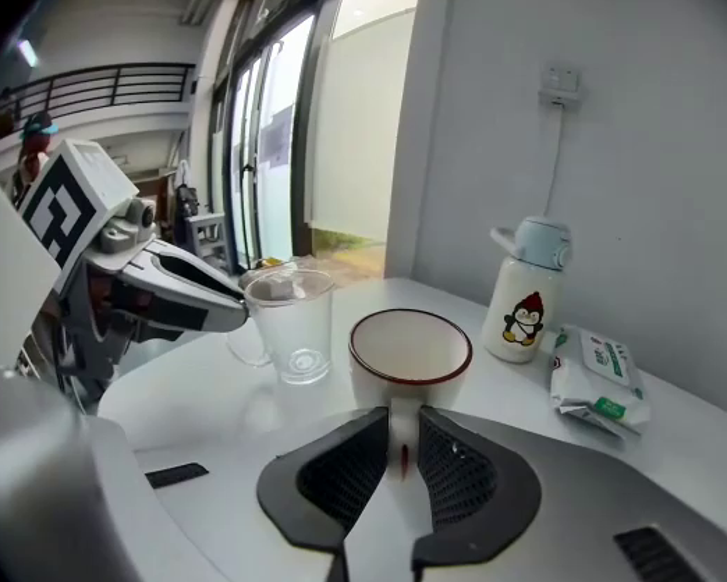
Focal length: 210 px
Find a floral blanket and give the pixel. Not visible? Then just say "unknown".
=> unknown
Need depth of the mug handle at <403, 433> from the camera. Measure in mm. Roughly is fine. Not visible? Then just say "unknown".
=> The depth is 97 mm.
